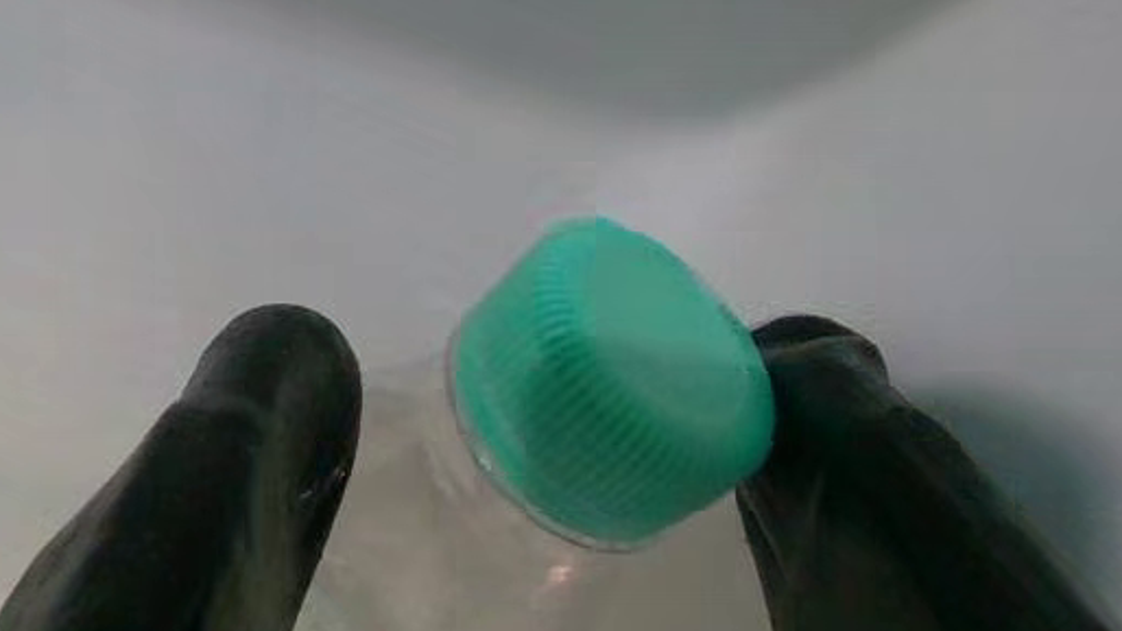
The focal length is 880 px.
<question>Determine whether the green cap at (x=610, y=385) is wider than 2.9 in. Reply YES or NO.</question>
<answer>NO</answer>
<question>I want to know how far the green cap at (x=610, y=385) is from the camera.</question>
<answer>~8.0 cm</answer>
